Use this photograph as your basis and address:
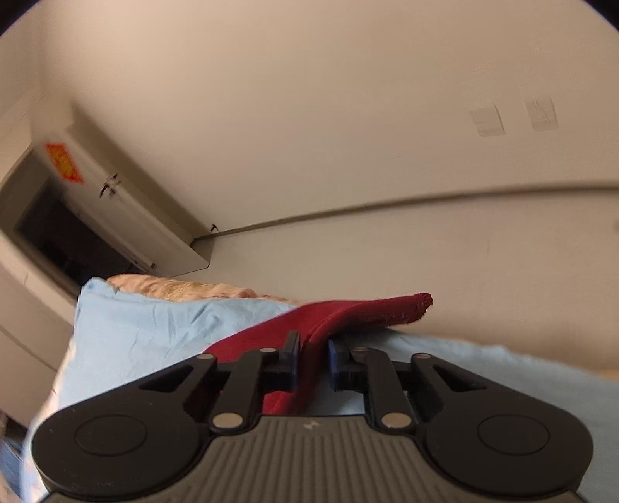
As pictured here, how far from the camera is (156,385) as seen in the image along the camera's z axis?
7.0cm

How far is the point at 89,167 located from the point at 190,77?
1.108 metres

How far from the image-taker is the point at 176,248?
2.075m

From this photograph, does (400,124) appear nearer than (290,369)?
No

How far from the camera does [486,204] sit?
1.032 meters

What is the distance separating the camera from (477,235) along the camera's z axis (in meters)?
0.996

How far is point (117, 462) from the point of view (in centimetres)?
3.6

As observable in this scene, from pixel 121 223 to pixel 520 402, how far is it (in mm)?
2680

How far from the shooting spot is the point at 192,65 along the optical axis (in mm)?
960

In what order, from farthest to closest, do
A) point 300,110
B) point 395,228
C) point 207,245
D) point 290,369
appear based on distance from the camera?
1. point 207,245
2. point 395,228
3. point 300,110
4. point 290,369

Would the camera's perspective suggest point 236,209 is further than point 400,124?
Yes

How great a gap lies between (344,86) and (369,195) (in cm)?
55.9

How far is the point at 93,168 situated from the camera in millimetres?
1463

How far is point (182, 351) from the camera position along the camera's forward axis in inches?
8.12

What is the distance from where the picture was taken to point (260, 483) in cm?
4.1

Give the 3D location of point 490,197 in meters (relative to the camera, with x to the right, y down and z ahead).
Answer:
(0.758, -0.304, 1.033)

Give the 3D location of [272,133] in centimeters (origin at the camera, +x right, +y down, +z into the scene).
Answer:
(-18.4, -61.7, 119.9)

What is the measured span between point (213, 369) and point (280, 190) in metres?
1.511

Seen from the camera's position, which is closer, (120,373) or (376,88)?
(120,373)

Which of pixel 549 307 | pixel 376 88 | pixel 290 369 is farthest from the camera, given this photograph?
pixel 376 88

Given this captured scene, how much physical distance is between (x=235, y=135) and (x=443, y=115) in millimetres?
958

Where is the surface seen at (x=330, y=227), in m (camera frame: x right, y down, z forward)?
(0.098, -0.231, 1.580)

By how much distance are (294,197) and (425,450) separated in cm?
153.8
